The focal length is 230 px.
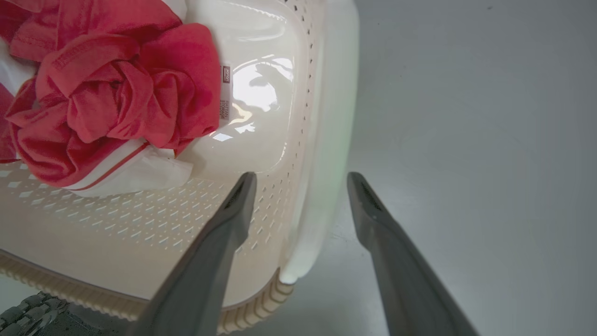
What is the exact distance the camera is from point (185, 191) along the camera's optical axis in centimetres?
24.1

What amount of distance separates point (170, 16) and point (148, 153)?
128mm

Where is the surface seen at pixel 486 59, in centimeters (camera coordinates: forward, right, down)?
(19.8, 16.7, -9.3)

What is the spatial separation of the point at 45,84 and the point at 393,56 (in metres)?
0.273

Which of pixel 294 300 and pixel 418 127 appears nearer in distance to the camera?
pixel 418 127

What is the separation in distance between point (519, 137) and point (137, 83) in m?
0.341

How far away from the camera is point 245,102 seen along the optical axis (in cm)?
24.6

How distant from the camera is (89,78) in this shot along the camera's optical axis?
0.511 ft

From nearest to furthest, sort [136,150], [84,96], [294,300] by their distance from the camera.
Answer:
[84,96], [136,150], [294,300]

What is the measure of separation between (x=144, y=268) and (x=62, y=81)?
0.452 feet

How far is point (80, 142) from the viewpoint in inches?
7.20

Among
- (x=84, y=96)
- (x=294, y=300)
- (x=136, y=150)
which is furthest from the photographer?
(x=294, y=300)

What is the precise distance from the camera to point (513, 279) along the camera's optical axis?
0.262 m

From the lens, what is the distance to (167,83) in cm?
19.9

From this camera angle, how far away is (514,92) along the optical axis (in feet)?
0.665

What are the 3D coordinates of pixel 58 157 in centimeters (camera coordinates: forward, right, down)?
(17.3, -18.6, -0.6)

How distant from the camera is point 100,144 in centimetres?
19.8

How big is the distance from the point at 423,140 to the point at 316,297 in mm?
245

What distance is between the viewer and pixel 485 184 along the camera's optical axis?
233 mm

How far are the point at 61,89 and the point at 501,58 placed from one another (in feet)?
1.133

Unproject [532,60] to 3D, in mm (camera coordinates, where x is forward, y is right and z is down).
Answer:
(192, 207, -91)

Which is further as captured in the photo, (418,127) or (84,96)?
(418,127)
